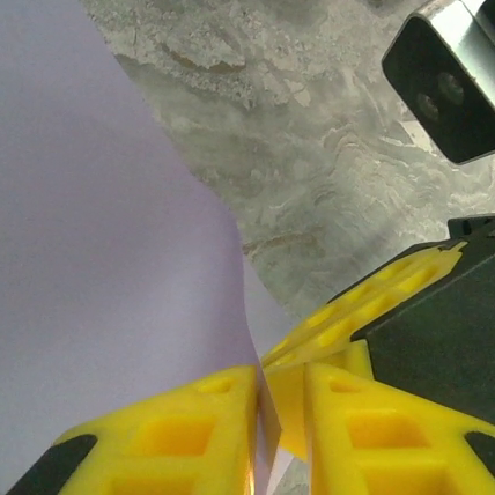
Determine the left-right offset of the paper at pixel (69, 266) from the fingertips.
2.3 in left
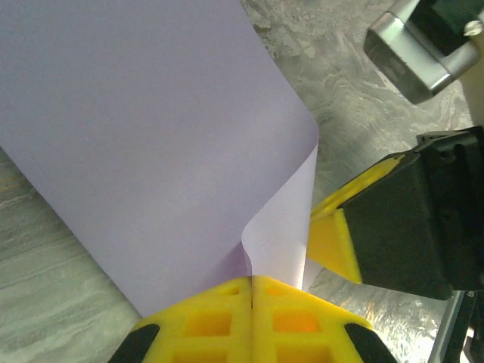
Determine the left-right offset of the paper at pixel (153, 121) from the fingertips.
1.6 in left
